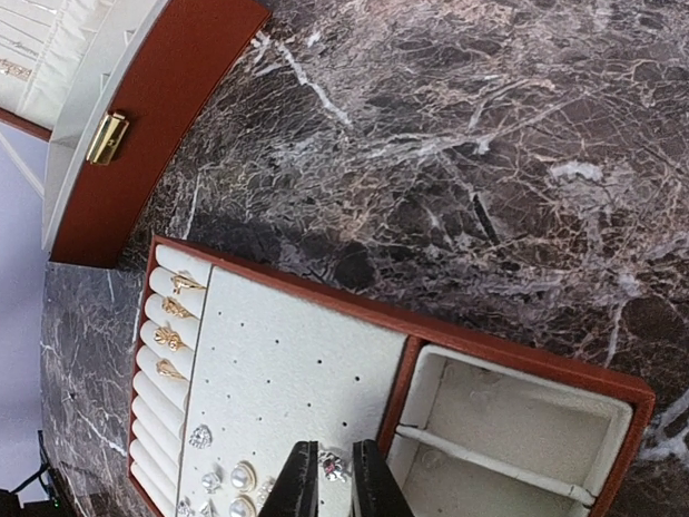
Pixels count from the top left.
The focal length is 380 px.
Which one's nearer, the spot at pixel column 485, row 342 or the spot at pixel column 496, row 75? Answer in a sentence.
Comparing the spot at pixel column 485, row 342 with the spot at pixel column 496, row 75, the nearer to the camera is the spot at pixel column 485, row 342.
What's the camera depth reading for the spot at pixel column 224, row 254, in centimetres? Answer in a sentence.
As far as I can tell, the spot at pixel column 224, row 254 is 16.9 centimetres from the camera.
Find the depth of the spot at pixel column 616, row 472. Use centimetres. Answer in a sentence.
From where the picture was taken, the spot at pixel column 616, row 472 is about 5.9 centimetres away.
